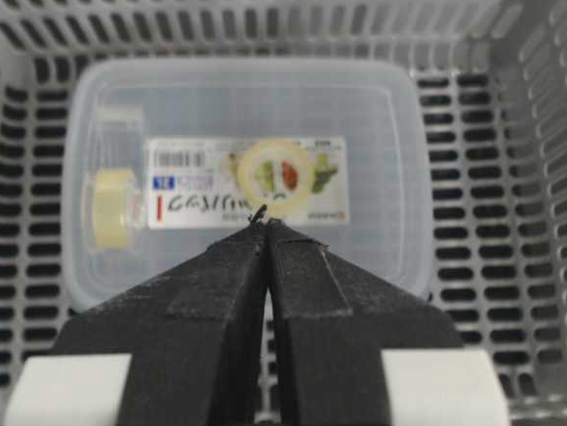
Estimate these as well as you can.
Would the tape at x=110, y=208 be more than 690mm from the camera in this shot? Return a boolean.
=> False
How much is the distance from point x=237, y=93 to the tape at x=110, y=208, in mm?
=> 109
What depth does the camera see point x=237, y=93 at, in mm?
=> 374
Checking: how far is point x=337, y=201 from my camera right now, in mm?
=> 355
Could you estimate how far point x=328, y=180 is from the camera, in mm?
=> 358
